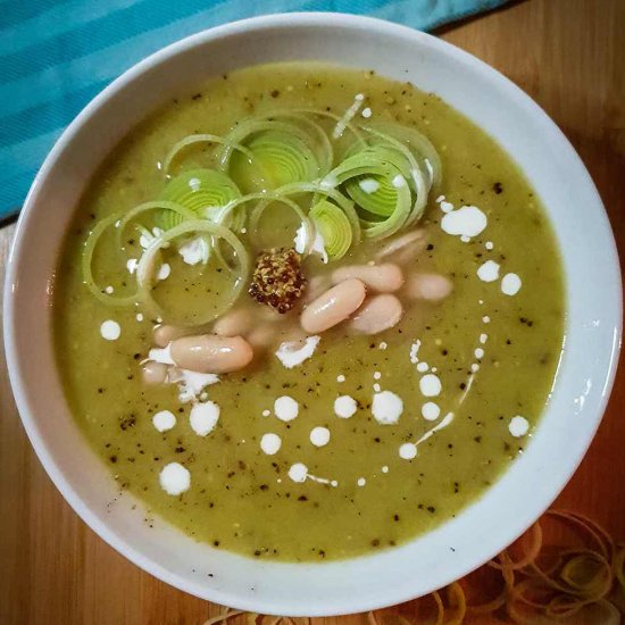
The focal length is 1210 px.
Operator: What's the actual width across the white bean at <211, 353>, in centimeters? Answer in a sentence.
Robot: The span of the white bean at <211, 353> from edge to edge is 1.0 cm.
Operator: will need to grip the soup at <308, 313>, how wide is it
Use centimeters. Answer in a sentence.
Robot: The physical width of the soup at <308, 313> comes out to 14.2 cm.
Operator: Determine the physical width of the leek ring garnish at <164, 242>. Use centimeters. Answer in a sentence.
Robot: The leek ring garnish at <164, 242> is approximately 3.2 cm in width.
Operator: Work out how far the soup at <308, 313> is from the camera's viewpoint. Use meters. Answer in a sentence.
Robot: In this image, the depth of the soup at <308, 313> is roughly 0.336 m.
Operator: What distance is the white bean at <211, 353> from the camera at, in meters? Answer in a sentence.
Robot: The white bean at <211, 353> has a depth from the camera of 0.335 m.
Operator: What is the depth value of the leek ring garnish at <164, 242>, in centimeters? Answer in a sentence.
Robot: Looking through the camera, the leek ring garnish at <164, 242> is about 33.7 cm away.
